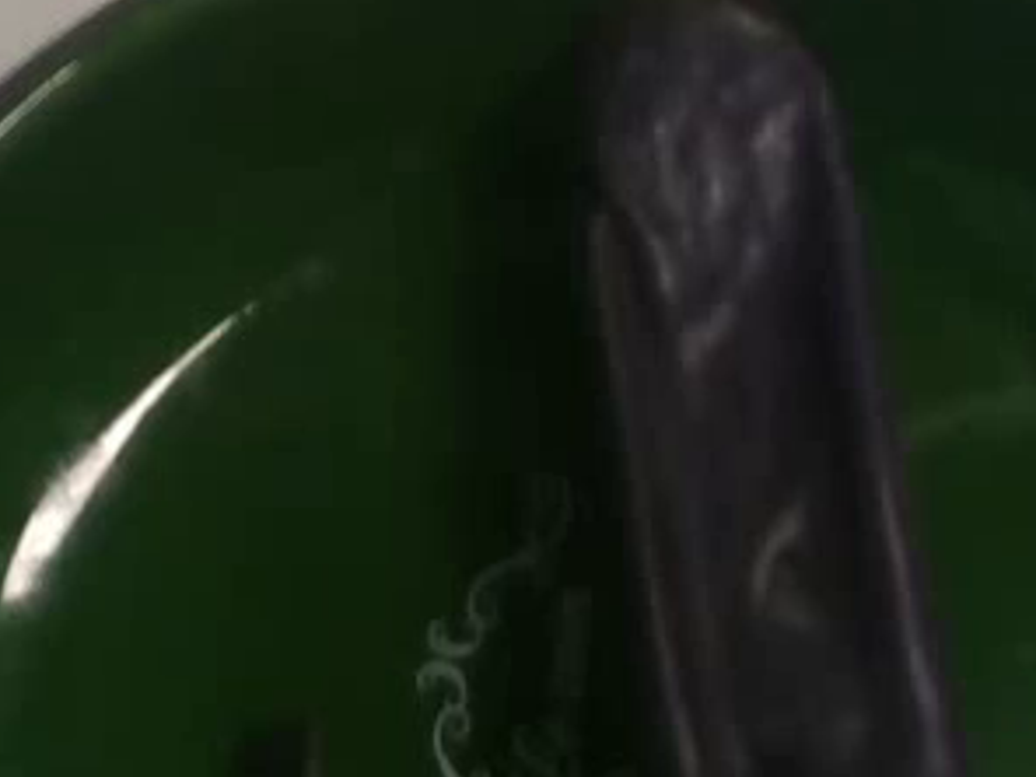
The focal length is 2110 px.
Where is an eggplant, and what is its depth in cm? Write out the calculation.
Position in the image: (771, 610)
Edges: (643, 572), (900, 522)
Size in pixels = sqrt((900 - 643)**2 + (572 - 522)**2) = 262 px
True size ~ 2.8 cm
Distance from the camera = focal length * true size / size in pixels = 2110 * 2.8 / 262 = 22.5 cm
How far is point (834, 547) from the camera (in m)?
0.225
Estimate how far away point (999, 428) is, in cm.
27.0
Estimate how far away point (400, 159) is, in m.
0.272
